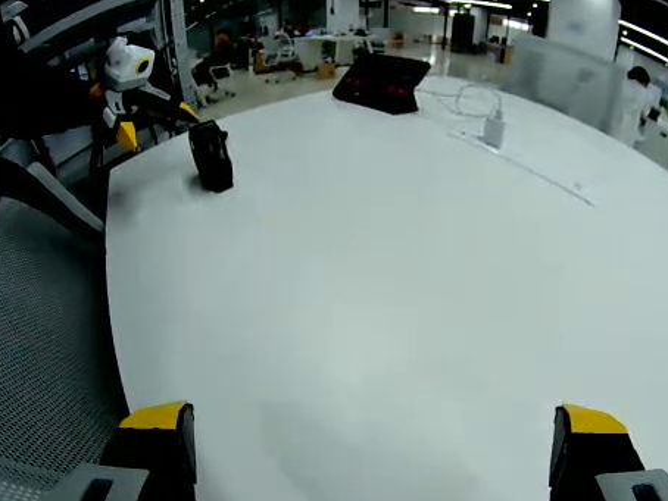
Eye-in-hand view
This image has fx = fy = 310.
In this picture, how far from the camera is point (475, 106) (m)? Approx. 0.637 m
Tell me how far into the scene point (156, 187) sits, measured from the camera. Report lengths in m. Approx. 0.433 m
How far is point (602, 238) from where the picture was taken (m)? Approx. 0.277 m
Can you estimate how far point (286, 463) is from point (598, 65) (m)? Approx. 1.281 m
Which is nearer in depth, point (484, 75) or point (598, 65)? Point (598, 65)
